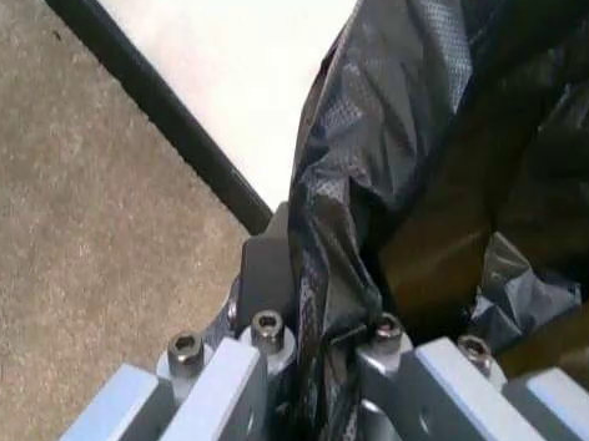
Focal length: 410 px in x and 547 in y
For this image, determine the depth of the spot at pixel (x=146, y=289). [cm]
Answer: 45 centimeters.
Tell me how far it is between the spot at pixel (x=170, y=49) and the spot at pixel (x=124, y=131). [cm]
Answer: 9 centimeters.
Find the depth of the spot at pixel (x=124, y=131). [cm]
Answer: 46 centimeters.
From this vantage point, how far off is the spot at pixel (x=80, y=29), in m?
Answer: 0.42 meters.
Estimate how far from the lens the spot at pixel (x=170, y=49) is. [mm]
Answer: 423 millimeters.
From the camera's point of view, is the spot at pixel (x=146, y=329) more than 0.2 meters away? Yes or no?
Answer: Yes.
